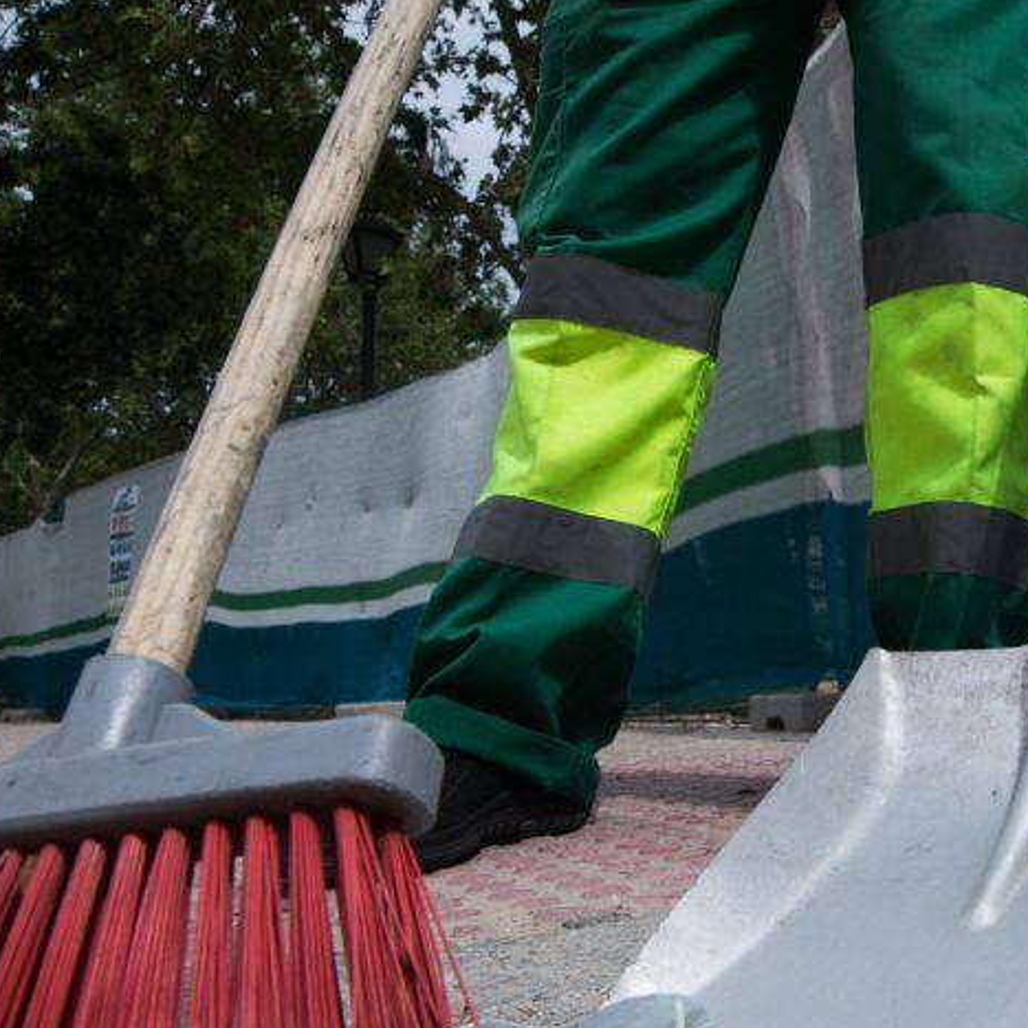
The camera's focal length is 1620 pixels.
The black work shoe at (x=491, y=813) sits 110.1 cm from the camera.
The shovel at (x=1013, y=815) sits 80.6 cm from the camera.
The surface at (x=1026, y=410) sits 107.6 cm from the camera.
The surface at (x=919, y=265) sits 107.4 cm from the camera.
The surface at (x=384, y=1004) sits 53.0 cm from the camera.
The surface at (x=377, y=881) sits 55.5 cm from the camera.
